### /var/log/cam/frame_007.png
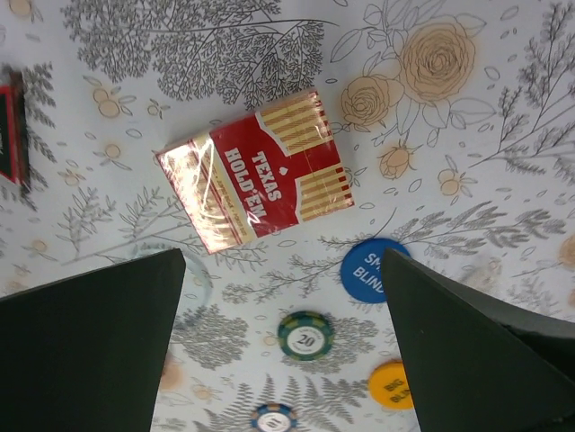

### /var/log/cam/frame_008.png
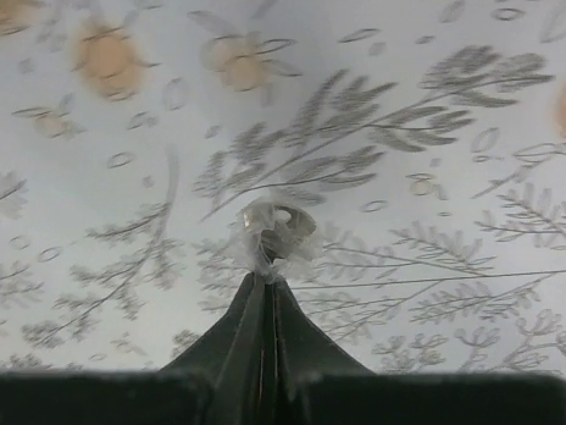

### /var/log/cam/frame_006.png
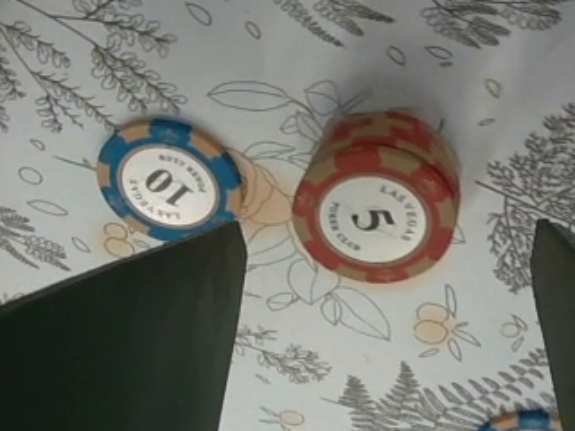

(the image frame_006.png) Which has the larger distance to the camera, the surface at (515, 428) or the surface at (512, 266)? The surface at (515, 428).
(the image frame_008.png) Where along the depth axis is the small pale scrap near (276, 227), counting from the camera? ~16.5 cm.
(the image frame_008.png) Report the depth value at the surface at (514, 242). ~16.9 cm.
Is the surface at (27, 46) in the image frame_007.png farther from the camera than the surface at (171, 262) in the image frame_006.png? Yes.
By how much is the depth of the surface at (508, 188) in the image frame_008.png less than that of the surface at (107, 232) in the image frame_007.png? 6.9 cm.
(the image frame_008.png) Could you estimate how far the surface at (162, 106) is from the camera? ~14.4 cm.
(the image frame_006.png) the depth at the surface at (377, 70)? ~16.8 cm.
